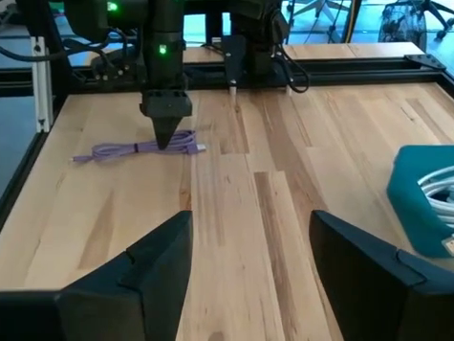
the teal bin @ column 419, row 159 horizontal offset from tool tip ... right: 21.8 cm
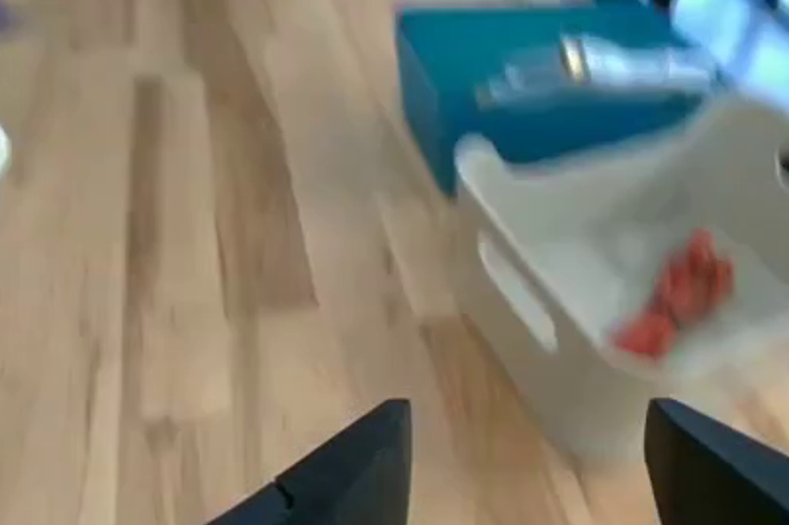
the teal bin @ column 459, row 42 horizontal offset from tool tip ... left: 2.4 cm
